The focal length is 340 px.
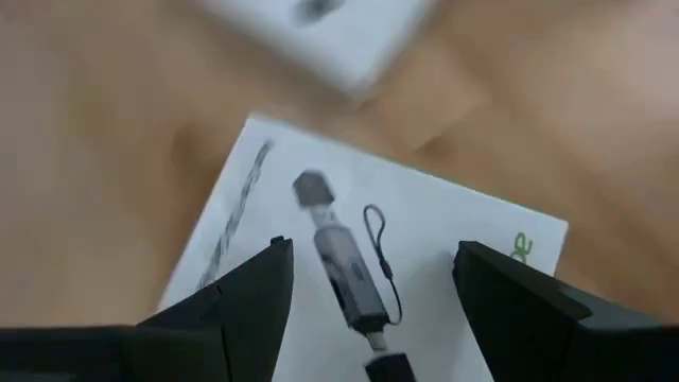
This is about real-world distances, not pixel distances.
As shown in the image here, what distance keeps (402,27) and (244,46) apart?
0.064 meters

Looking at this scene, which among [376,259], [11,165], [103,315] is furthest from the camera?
[11,165]

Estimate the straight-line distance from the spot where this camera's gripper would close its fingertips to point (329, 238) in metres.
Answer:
0.016

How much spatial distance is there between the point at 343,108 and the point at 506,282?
0.081 metres

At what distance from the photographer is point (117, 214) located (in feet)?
0.439

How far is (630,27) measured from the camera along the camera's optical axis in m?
0.116

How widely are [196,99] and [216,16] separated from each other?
0.038 metres

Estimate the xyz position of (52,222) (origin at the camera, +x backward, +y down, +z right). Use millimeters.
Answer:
(-138, 12, -119)

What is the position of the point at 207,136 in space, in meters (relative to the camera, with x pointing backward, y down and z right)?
(-0.134, -0.022, -0.054)

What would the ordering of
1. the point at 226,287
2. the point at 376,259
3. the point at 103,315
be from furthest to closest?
the point at 103,315, the point at 376,259, the point at 226,287

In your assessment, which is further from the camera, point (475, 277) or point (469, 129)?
point (469, 129)

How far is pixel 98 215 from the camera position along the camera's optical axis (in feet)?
0.444

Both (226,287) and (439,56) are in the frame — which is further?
(439,56)

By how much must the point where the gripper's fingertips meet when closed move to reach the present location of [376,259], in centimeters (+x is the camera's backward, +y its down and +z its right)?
(0.4, 0.2, -0.1)

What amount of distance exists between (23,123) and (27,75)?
0.024m

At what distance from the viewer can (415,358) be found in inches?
4.03

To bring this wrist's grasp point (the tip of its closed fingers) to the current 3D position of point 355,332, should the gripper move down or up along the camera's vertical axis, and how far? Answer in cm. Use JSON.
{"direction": "down", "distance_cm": 2.4}

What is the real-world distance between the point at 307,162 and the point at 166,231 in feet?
0.206

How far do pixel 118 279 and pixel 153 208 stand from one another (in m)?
0.029

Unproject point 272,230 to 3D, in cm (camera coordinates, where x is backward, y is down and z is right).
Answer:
(-11.0, 1.2, -2.3)

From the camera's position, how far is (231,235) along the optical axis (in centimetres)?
11.2

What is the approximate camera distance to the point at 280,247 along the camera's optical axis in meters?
0.097

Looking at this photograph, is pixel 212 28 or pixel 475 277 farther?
pixel 212 28

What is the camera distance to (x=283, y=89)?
133 millimetres

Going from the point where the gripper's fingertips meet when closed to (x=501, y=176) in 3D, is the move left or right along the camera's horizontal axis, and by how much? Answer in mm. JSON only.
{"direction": "right", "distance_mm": 41}

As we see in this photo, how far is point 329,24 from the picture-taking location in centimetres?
13.5

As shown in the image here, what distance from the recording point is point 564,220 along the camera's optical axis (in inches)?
4.21
